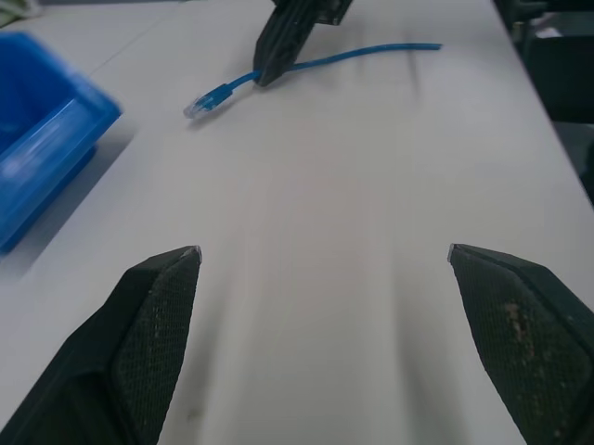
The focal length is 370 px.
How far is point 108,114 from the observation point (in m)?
0.252

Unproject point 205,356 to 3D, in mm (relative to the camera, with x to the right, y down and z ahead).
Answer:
(-39, 57, 155)

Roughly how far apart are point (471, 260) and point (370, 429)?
0.076m

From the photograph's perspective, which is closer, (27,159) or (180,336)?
(180,336)

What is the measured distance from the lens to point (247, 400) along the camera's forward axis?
5.54 inches

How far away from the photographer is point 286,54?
0.293 m

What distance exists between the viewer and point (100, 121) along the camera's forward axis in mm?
248

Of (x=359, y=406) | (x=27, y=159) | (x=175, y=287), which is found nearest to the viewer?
(x=175, y=287)

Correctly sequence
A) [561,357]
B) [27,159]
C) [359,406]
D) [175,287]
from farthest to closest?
[27,159]
[359,406]
[175,287]
[561,357]

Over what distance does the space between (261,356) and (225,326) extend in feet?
0.074

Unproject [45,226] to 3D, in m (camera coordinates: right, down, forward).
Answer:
(-0.163, 0.002, 0.232)

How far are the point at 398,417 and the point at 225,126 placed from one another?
0.236 m

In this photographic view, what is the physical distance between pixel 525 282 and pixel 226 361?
12.0 cm

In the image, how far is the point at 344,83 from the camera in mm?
317

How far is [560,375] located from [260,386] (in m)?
0.109

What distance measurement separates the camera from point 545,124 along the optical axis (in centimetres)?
24.9

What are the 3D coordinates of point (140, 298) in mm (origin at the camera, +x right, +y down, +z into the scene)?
(-29, 14, 67)

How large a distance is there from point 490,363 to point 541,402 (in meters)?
0.017

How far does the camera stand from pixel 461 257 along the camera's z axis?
0.097 metres

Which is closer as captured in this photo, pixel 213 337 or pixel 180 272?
pixel 180 272

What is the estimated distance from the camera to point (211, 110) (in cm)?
30.7

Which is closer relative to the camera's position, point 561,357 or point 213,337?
point 561,357

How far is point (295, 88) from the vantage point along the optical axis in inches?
12.49
